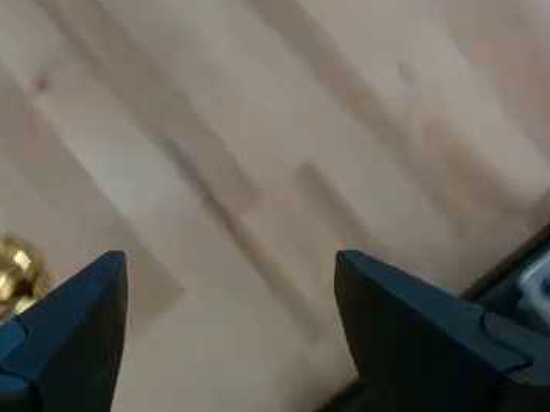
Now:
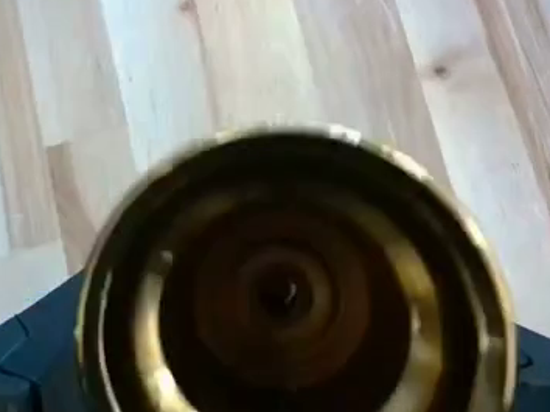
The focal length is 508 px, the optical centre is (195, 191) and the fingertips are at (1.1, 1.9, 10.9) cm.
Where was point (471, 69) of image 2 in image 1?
[66, 74]
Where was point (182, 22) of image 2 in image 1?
out of view
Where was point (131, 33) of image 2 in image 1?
out of view
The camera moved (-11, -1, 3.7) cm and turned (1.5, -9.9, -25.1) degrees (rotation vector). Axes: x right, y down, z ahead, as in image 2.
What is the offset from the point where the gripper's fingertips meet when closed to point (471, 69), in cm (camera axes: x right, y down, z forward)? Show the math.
In image 1: (66, 74)
Lens distortion: small
Corrected for the turn = (66, 74) rotated by (-1.5, 9.9, 25.1) degrees = (211, 66)
Disparity in x = 211 - 471 = -260 px
Pixels from centre = 211 - 195 = 16 px
Depth = (focal length * move right - pixels from centre * move ahead) / disparity = (508 * (-11) - 16 * 3.7) / (-260) = (-5588 - 59.2) / (-260) = -5647.2 / (-260) = 21.7 cm
Right of the camera = (x - centre x) * depth / focal length = (471 - 195) * 21.7 / 508 = 11.8 cm
Down from the camera = (y - centre y) * depth / focal length = (69 - 191) * 21.7 / 508 = -5.2 cm
From the fingertips = (right, down, depth) - fingertips = (11.8, -5.2, 21.7) - (1.1, 1.9, 10.9) = (10.7, -7.1, 10.8) cm
Between the fingers? no
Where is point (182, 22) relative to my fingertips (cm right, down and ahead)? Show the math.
In image 1: out of view, so can't triangulate
Estimated depth ~ 24.1 cm
Right of the camera = (x - centre x) * depth / focal length = (182 - 195) * 24.1 / 508 = -0.6 cm
Down from the camera = (y - centre y) * depth / focal length = (22 - 191) * 24.1 / 508 = -8.0 cm
From the fingertips = (right, down, depth) - fingertips = (-0.6, -8.0, 24.1) - (1.1, 1.9, 10.9) = (-1.7, -9.9, 13.2) cm
Between the fingers? no
